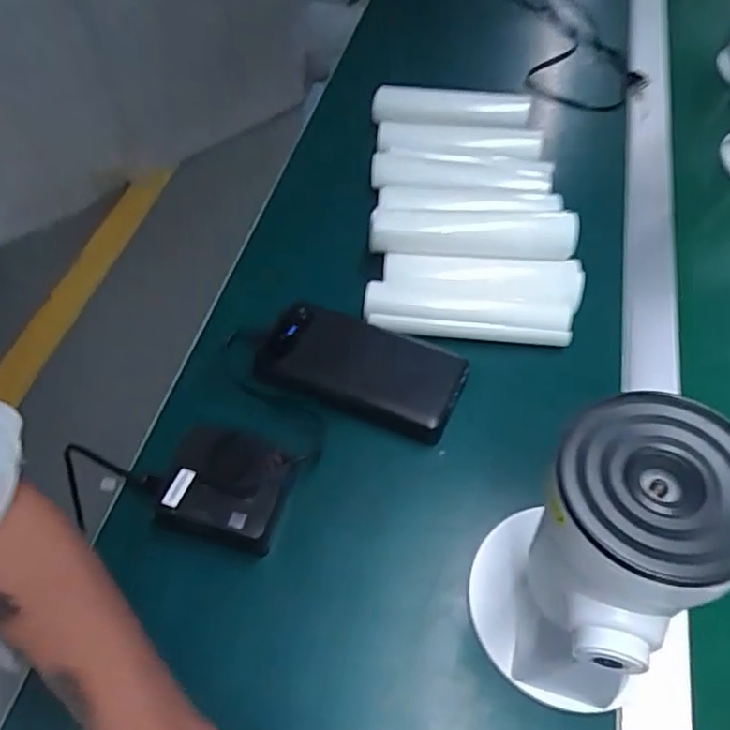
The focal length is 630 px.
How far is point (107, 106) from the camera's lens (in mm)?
1788

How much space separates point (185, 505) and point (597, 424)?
258mm

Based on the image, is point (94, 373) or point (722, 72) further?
point (94, 373)

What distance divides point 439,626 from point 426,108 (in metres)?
0.513

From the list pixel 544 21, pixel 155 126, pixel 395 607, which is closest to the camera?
pixel 395 607

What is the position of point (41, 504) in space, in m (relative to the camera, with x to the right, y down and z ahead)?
(-0.185, 0.080, 0.356)

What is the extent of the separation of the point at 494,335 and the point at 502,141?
23.0 cm

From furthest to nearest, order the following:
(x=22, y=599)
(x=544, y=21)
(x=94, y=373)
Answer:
(x=94, y=373)
(x=544, y=21)
(x=22, y=599)

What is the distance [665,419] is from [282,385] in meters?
0.285

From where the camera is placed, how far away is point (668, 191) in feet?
2.348

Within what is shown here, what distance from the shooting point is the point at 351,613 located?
1.308 ft

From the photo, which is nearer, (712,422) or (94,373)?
(712,422)

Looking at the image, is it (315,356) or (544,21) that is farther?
(544,21)

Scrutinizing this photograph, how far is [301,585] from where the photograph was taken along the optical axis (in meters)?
0.407

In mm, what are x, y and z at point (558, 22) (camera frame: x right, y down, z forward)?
(255, -454, 834)

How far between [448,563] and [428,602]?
1.10 inches

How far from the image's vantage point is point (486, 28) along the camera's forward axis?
95.9cm

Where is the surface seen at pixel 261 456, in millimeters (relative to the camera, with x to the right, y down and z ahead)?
(-69, 62, 418)

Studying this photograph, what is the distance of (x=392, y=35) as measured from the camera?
3.950 feet

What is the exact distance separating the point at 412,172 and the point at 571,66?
0.939 ft

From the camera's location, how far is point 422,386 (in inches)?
18.60

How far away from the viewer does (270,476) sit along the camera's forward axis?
0.410 m

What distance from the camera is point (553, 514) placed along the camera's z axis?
10.45 inches
